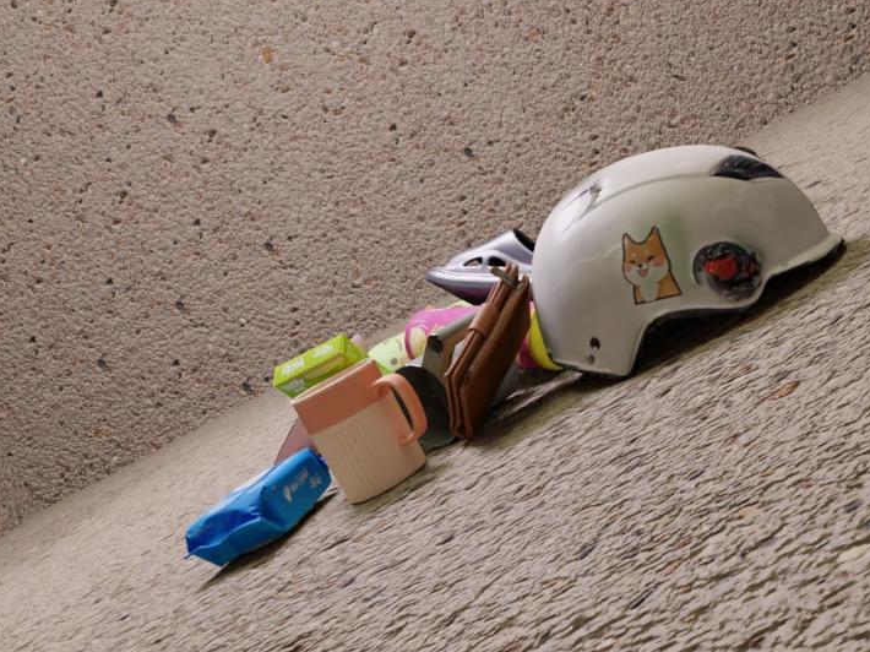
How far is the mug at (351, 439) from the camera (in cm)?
99.7
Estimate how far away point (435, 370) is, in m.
1.02
